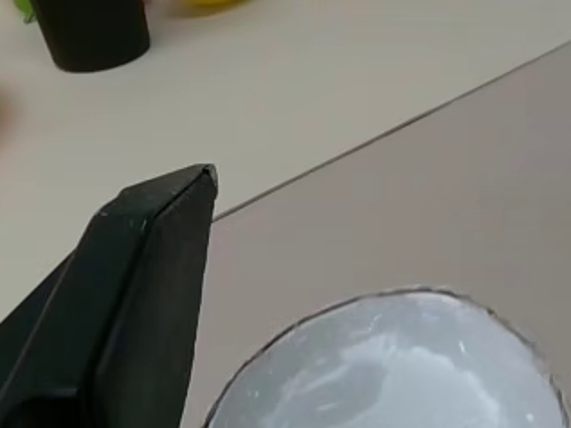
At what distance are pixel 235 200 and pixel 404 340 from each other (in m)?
0.192

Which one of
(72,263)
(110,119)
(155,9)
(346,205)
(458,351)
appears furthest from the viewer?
(155,9)

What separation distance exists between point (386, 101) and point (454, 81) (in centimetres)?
3.9

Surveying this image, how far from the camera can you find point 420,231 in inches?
10.31

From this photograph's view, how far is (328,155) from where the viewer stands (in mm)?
314

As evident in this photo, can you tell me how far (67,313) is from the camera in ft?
0.222

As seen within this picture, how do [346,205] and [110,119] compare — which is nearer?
[346,205]

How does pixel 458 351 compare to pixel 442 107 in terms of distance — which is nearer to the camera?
pixel 458 351

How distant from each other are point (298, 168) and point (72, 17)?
18.7 cm

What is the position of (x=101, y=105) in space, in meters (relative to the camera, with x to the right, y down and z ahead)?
(-0.100, -0.060, 0.392)

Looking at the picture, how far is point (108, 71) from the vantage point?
1.411 ft

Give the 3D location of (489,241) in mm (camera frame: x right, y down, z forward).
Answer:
(72, 10, 250)

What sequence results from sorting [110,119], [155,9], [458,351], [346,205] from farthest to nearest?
[155,9], [110,119], [346,205], [458,351]

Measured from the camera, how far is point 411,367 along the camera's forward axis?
10.7 cm

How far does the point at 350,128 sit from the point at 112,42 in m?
0.173

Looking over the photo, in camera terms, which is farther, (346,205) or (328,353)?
(346,205)

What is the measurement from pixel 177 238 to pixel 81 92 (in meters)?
0.345

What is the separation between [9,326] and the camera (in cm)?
6.8

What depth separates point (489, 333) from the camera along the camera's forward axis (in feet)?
0.349

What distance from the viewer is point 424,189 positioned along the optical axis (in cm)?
28.3

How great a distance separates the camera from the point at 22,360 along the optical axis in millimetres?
65

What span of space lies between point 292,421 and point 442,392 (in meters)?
0.022

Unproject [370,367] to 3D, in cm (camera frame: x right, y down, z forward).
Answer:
(1.3, 2.3, 10.9)
